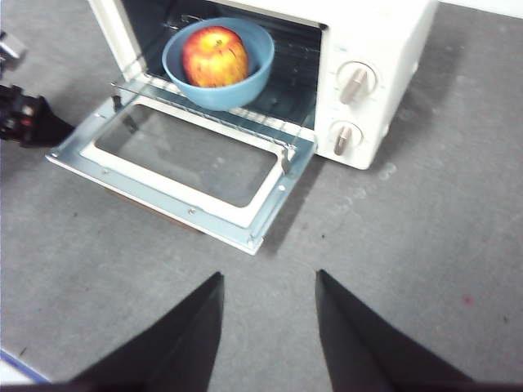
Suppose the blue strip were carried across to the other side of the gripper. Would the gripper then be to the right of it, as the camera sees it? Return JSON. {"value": "no"}
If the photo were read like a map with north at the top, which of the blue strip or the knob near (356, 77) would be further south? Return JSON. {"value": "the blue strip"}
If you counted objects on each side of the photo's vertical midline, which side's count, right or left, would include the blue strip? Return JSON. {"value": "left"}
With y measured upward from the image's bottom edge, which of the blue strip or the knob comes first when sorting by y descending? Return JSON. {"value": "the knob"}
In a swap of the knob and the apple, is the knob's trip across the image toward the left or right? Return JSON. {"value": "left"}
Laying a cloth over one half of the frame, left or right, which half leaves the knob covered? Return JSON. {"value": "right"}
